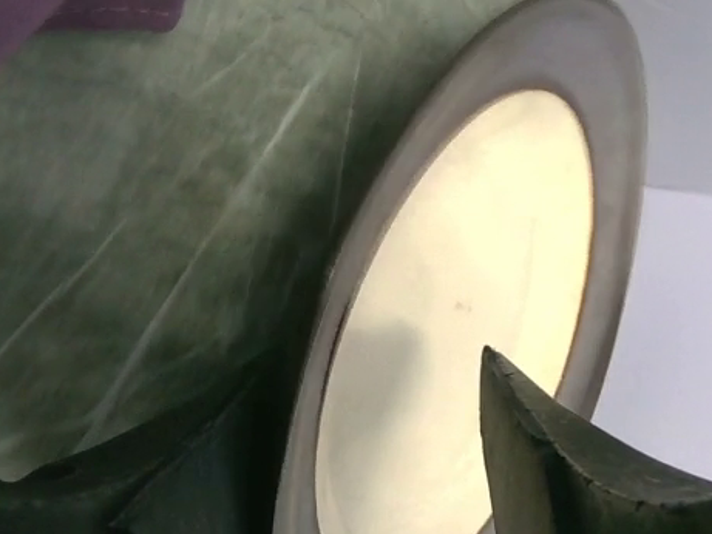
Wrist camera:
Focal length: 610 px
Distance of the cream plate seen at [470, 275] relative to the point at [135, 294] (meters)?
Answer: My estimate is 0.104m.
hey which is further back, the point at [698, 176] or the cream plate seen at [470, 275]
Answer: The point at [698, 176] is the more distant one.
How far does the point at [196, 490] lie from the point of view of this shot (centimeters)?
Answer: It's roughly 8.6cm from the lens.
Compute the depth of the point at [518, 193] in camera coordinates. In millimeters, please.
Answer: Estimated at 193mm.
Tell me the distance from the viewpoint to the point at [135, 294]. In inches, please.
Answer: That's 4.6in.
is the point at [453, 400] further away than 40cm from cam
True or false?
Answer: false
